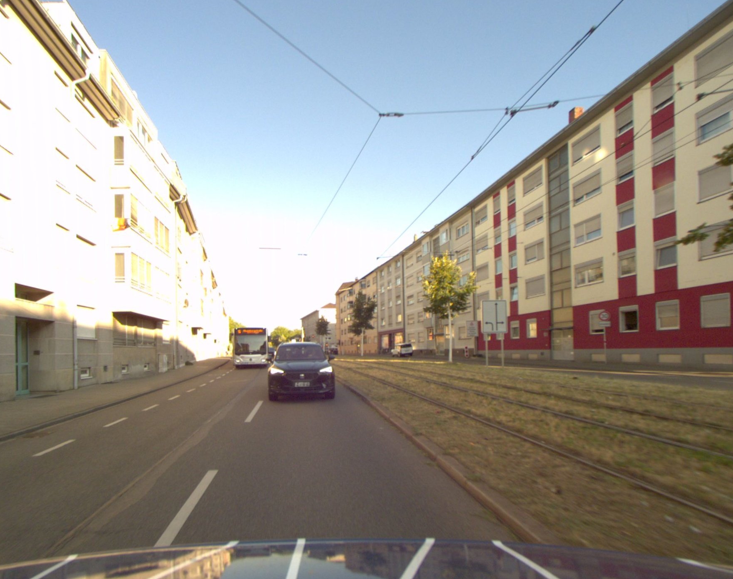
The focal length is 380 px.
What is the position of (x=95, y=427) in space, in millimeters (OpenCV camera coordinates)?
(-5882, 2932, 7033)

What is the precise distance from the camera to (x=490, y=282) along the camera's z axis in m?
39.0

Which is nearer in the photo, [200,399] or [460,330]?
[200,399]

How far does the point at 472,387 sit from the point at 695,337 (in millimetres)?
15872

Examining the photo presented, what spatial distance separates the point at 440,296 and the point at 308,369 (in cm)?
1736

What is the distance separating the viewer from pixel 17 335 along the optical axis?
1078cm

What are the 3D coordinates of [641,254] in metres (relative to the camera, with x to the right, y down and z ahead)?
(14.71, -1.64, 24.52)

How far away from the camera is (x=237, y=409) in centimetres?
915

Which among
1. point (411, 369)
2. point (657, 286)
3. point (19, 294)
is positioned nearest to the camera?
point (19, 294)

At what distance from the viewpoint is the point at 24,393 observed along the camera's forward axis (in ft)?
35.8

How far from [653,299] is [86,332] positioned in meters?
28.0

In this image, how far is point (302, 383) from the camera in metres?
10.4

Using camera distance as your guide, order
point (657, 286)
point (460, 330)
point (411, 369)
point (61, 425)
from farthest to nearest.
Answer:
1. point (460, 330)
2. point (657, 286)
3. point (411, 369)
4. point (61, 425)

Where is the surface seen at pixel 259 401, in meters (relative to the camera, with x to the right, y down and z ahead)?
(-3.21, 3.31, 10.61)

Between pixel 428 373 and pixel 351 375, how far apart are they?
10.5 ft

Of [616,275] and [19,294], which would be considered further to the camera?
[616,275]

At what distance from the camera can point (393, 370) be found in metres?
18.0

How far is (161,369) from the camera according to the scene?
67.5 ft

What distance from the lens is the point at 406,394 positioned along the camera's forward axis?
1045cm

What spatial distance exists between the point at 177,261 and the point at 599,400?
83.1 feet

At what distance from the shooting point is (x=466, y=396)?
32.3ft

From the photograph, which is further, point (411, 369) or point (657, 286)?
point (657, 286)

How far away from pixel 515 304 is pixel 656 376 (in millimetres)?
17832
